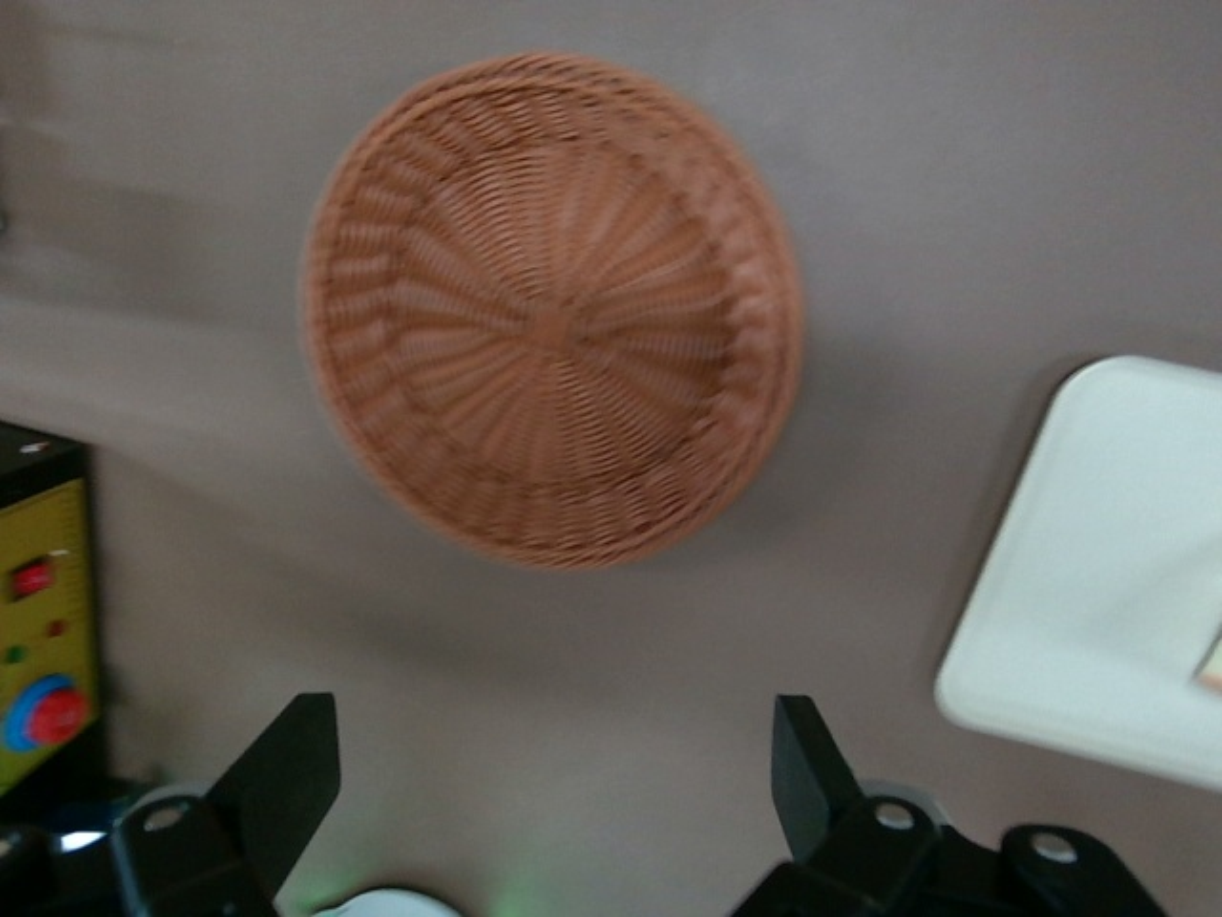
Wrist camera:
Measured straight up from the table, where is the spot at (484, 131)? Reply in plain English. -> It's 1.8 centimetres up.
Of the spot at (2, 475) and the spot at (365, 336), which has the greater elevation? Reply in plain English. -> The spot at (2, 475) is higher.
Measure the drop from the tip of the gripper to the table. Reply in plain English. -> I'd estimate 33.5 centimetres.
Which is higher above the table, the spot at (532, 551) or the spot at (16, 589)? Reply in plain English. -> It's the spot at (16, 589).
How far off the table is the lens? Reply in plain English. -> The camera is at 46.8 centimetres.
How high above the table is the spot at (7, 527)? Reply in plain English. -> It's 7.8 centimetres up.
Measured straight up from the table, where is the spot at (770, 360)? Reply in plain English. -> It's 4.4 centimetres up.
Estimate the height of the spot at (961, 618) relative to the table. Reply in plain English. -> Its height is 0.0 centimetres.
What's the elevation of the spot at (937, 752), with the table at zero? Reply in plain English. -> It's 0.0 centimetres up.
